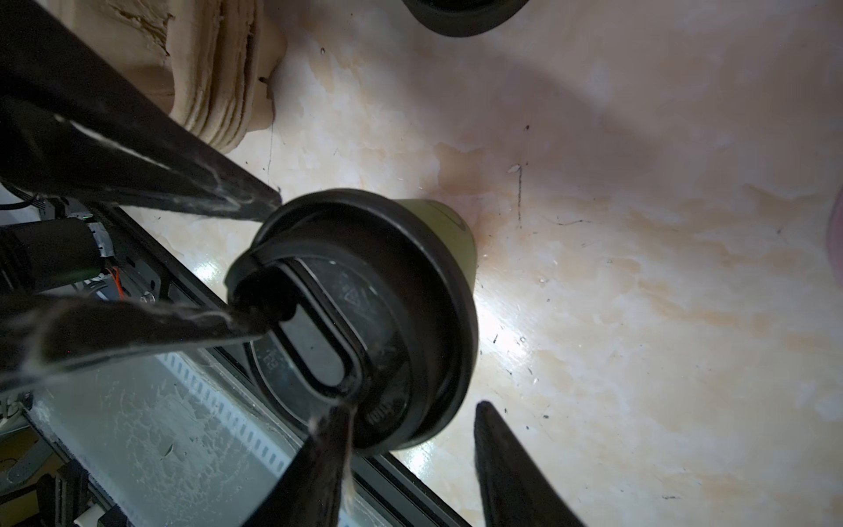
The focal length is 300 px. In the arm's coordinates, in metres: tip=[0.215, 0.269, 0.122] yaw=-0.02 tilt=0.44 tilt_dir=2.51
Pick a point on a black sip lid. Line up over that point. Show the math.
Black sip lid: at (365, 319)
Spot straight below the gripper: (406, 418)
Gap right in the picture ≈ -0.010 m
Gap up in the picture ≈ 0.035 m
Picture right, in the arm's axes = (cos(yaw), sin(yaw)) = (cos(-0.02), sin(-0.02)) = (1.000, -0.020)
Picture up, in the arm's axes = (-sin(yaw), cos(yaw)) = (0.020, 1.000)
Move = gap right · picture right + gap up · picture up = -0.010 · (1.000, -0.020) + 0.035 · (0.020, 1.000) = (-0.009, 0.035) m
Goal = tip + move = (0.215, 0.269) + (-0.009, 0.035) = (0.206, 0.304) m
Length of the move = √((-0.009)² + 0.035²) = 0.036 m
Lined up before the move (within 0.02 m)? 0.036 ≥ 0.02, so no
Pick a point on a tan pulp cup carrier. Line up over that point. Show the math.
Tan pulp cup carrier: at (218, 68)
Spot straight below the gripper: (406, 418)
Gap right in the picture ≈ -0.116 m
Gap up in the picture ≈ 0.121 m
Picture right, in the arm's axes = (cos(yaw), sin(yaw)) = (cos(-0.02), sin(-0.02)) = (1.000, -0.020)
Picture up, in the arm's axes = (-sin(yaw), cos(yaw)) = (0.020, 1.000)
Move = gap right · picture right + gap up · picture up = -0.116 · (1.000, -0.020) + 0.121 · (0.020, 1.000) = (-0.114, 0.123) m
Goal = tip + move = (0.215, 0.269) + (-0.114, 0.123) = (0.101, 0.392) m
Length of the move = √((-0.114)² + 0.123²) = 0.168 m
Lined up before the move (within 0.02 m)? 0.168 ≥ 0.02, so no
